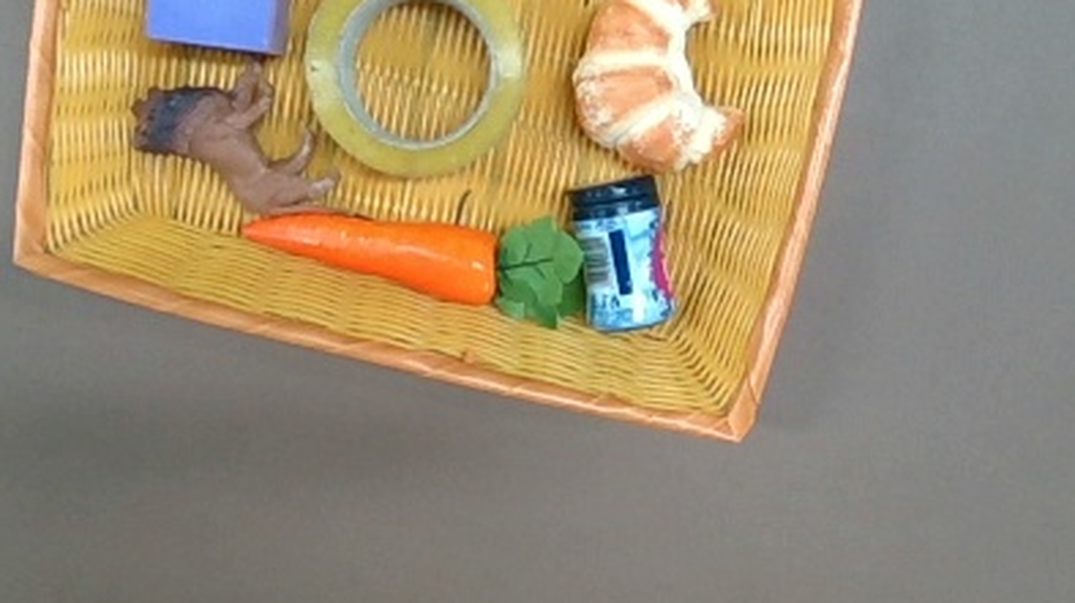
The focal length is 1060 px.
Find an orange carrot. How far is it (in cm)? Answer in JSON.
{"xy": [446, 260], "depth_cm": 56.5}
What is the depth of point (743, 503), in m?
0.623
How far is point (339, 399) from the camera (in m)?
0.608
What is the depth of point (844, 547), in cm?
62.9
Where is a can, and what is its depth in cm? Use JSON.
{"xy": [615, 216], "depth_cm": 55.2}
